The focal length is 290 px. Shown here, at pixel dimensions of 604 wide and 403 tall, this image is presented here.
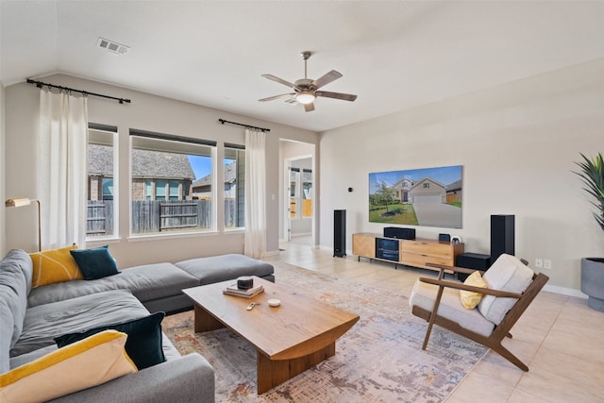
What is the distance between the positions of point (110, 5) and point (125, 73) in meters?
1.61

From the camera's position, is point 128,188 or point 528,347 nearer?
point 528,347

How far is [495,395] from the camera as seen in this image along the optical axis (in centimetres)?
186

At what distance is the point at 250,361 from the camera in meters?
2.23

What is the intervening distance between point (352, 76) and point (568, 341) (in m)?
3.76

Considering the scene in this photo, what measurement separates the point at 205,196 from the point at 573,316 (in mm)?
5693

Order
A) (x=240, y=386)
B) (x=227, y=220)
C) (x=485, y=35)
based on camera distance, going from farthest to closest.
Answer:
1. (x=227, y=220)
2. (x=485, y=35)
3. (x=240, y=386)

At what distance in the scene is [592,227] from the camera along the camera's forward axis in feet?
11.9

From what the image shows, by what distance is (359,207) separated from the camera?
6418 millimetres

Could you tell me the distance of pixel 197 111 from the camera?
536cm

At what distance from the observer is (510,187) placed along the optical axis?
429cm

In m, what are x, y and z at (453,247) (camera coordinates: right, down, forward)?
(2.37, 0.72, 4.46)

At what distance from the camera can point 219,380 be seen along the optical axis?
2008 millimetres

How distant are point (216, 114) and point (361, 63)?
3122mm

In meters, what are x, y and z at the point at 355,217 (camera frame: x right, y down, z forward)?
(1.21, 0.36, 6.48)

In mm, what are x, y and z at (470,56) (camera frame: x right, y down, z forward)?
(2045, -1764, 3463)

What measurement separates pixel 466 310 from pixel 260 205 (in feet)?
14.6

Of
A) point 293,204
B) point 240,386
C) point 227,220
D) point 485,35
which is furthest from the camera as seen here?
point 293,204

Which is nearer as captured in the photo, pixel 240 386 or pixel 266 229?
pixel 240 386

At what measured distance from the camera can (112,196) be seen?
15.1ft

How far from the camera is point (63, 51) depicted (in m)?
3.37

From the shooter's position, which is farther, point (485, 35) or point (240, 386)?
point (485, 35)

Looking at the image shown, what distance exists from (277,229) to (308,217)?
12.0ft
